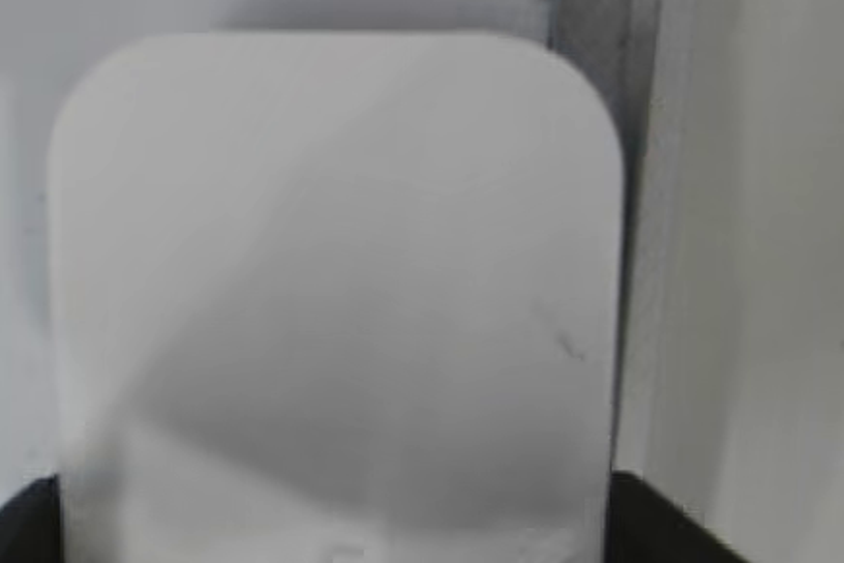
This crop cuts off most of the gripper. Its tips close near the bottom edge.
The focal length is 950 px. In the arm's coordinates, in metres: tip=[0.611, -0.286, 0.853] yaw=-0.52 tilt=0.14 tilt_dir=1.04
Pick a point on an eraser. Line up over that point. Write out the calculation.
Eraser: at (335, 432)
Spot straight below the gripper: (328, 537)
Gap right in the image: about 0.002 m
Gap up in the image: about 0.019 m
Image right, in the arm's axes = (cos(yaw), sin(yaw)) = (cos(-0.52), sin(-0.52)) = (0.868, -0.497)
Image up, in the arm's axes = (-sin(yaw), cos(yaw)) = (0.497, 0.868)
Move = gap right * image right + gap up * image up = 0.002 * (0.868, -0.497) + 0.019 * (0.497, 0.868) = (0.011, 0.015) m
New position = tip + move = (0.611, -0.286) + (0.011, 0.015) = (0.622, -0.271) m
Length of the move = sqrt(0.011^2 + 0.015^2) = 0.019 m
Lined up already (within 0.02 m)? 0.019 < 0.02, so yes
